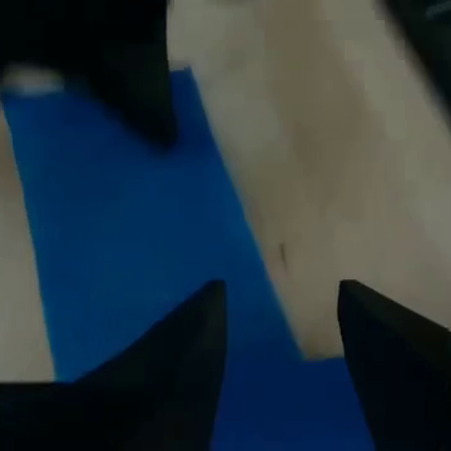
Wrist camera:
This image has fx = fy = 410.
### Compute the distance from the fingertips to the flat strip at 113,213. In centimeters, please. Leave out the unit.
12.2

